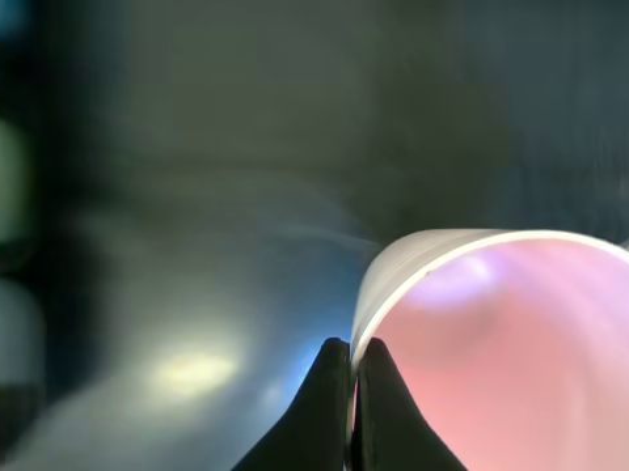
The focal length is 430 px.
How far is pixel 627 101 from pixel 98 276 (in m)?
0.303

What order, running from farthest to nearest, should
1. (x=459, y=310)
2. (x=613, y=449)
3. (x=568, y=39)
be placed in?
(x=568, y=39), (x=459, y=310), (x=613, y=449)

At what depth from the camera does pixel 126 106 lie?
0.749 ft

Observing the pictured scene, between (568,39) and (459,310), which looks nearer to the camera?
(459,310)

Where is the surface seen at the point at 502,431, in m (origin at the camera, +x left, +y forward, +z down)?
(-0.052, 0.114, 0.054)

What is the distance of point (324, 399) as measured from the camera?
70 mm

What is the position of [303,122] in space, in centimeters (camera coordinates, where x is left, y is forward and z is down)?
(0.6, 22.8, -6.1)

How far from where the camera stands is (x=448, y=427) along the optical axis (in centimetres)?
11.9

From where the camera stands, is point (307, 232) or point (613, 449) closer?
point (613, 449)

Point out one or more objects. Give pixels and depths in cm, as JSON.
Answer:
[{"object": "pink cup", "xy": [537, 366], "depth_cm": 11.7}]

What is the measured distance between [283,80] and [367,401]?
0.635 ft

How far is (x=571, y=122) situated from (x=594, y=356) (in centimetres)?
16.9

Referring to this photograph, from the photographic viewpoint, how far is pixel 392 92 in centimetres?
22.6

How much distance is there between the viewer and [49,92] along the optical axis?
22.7 centimetres

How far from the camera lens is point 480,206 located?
0.747 ft

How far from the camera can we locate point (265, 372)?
233 mm

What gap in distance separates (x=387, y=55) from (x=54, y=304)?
0.732 feet

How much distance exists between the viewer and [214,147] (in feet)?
0.751
